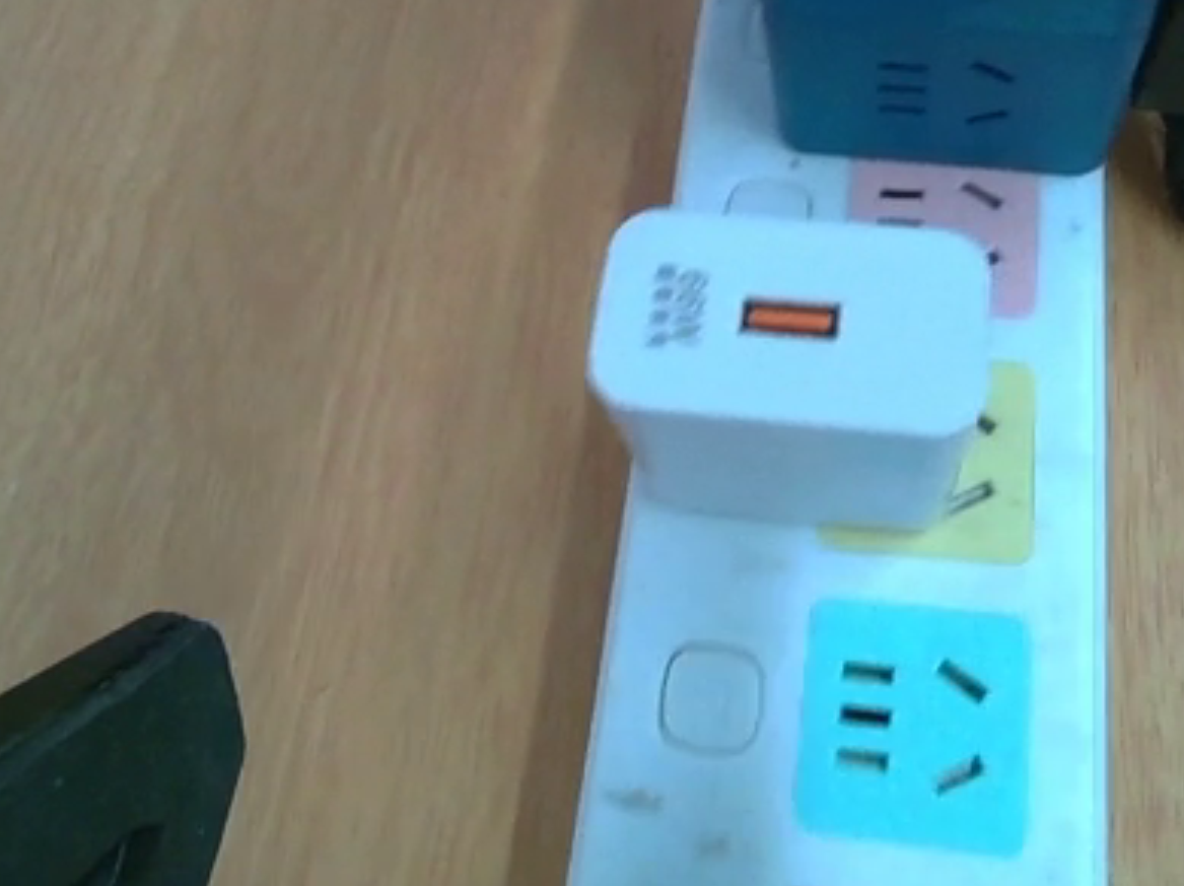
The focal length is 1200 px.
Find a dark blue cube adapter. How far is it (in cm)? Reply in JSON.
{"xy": [899, 4], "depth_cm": 17.6}
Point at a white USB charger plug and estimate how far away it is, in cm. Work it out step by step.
Pixel: (792, 363)
Opposite edges: (592, 353), (986, 389)
Size in the image = √((986 - 592)² + (389 - 353)²) = 396 px
Physical size ≈ 5.0 cm
Depth = focal length × physical size / size in the image = 1200 × 5.0 / 396 = 15.2 cm
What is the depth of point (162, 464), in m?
0.24
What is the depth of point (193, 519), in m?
0.24
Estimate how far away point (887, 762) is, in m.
0.18
